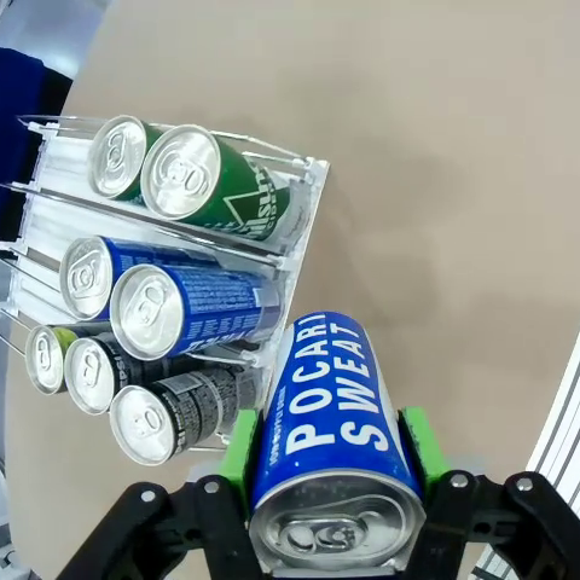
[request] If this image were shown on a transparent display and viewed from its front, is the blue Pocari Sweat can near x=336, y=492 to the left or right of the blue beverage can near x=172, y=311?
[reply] right
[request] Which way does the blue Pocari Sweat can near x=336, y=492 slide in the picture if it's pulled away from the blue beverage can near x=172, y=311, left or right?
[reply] right
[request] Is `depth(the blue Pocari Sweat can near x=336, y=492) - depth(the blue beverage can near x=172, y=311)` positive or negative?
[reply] negative
